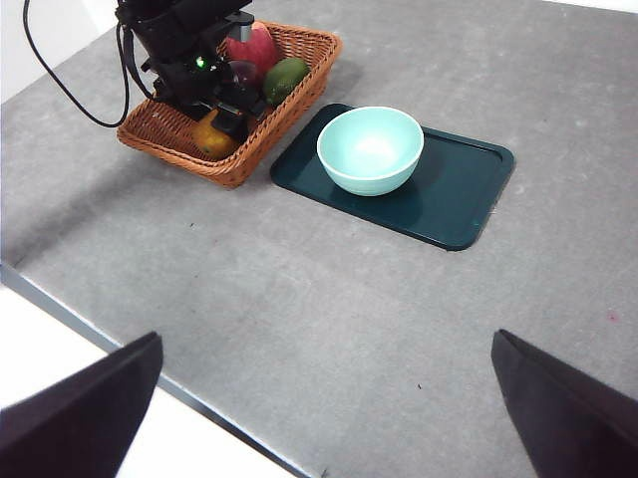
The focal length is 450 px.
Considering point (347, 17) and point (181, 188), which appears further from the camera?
point (347, 17)

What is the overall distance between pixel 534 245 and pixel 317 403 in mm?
271

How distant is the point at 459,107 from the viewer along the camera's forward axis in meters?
0.609

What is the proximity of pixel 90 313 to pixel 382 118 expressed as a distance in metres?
0.399

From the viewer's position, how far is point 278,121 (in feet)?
1.827

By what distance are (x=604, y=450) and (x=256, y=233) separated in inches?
18.31

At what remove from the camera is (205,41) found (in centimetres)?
48.5

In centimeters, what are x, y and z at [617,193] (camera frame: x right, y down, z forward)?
(31.5, -4.8, 48.9)

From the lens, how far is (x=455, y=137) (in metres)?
0.567

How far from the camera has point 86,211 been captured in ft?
1.915

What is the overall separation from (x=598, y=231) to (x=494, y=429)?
0.237m

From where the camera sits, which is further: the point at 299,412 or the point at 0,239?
the point at 0,239

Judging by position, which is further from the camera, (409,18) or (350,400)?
(409,18)

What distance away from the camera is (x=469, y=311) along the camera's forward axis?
1.415ft

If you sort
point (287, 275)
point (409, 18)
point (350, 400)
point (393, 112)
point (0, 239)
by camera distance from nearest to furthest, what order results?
1. point (350, 400)
2. point (287, 275)
3. point (393, 112)
4. point (0, 239)
5. point (409, 18)

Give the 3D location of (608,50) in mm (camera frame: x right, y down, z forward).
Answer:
(398, -266, 636)

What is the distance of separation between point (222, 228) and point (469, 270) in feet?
0.928

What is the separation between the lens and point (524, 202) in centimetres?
49.9

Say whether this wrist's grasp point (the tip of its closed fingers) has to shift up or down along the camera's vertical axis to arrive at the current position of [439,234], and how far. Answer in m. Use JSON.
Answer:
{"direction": "up", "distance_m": 0.033}

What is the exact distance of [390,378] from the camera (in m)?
0.403

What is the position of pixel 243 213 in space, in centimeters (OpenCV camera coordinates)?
(-10.1, -2.9, 54.5)

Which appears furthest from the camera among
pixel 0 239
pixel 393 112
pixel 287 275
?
pixel 0 239

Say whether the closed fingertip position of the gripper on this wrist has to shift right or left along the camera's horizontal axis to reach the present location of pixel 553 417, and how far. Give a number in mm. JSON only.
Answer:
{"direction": "right", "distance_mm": 46}

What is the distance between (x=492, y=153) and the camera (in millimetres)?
543

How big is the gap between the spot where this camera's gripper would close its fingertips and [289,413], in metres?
0.303

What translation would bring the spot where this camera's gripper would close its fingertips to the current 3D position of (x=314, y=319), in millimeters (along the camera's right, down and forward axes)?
(-13, 52, 325)

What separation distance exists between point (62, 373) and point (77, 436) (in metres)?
0.438
